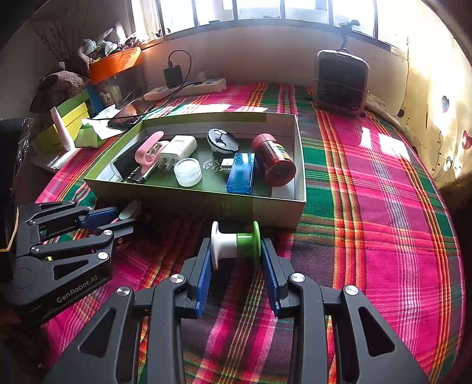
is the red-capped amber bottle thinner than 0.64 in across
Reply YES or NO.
NO
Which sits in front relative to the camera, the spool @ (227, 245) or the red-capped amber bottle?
the spool
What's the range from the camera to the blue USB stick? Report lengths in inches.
6.5 in
